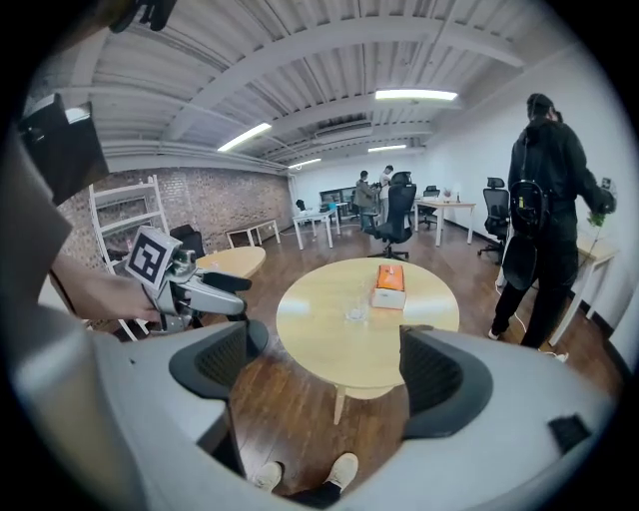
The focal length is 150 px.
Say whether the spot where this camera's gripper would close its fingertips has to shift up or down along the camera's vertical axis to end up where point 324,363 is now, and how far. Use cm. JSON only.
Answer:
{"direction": "down", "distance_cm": 18.8}

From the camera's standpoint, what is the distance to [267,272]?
2512 mm

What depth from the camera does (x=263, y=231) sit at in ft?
15.892

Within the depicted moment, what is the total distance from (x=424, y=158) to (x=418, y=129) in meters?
1.406

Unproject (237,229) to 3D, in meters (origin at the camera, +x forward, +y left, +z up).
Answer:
(3.472, 2.101, 0.581)

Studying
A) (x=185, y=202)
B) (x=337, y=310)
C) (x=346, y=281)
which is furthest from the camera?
(x=185, y=202)

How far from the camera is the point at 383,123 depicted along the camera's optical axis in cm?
321.2

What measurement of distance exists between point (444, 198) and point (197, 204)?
16.890 feet

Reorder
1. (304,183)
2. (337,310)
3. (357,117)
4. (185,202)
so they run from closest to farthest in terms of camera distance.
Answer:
(337,310) → (185,202) → (357,117) → (304,183)

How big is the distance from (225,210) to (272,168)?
9.328ft

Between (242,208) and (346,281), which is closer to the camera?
(346,281)

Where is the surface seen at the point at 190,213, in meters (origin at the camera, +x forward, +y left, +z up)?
(2.482, 2.698, 0.808)

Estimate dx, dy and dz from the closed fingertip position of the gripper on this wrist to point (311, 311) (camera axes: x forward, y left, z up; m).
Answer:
(0.347, 0.024, -0.135)

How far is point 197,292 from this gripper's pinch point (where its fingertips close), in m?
0.173

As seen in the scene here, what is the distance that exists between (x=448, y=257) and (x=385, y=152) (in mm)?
4620

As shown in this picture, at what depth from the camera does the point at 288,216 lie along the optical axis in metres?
6.422

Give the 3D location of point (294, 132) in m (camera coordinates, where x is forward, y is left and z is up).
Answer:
(3.274, 0.699, 3.117)

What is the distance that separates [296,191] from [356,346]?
21.492 feet

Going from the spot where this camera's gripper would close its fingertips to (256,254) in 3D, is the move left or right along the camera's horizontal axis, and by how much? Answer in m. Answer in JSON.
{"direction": "left", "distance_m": 0.467}

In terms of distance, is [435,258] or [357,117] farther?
[357,117]

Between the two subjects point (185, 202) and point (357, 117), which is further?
point (357, 117)

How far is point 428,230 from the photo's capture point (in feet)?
10.786

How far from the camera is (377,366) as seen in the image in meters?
0.253

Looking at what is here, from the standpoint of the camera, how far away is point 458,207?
1948mm

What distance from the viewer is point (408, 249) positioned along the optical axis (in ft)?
8.099

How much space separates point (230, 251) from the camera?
130.1cm

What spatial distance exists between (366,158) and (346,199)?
1728 millimetres
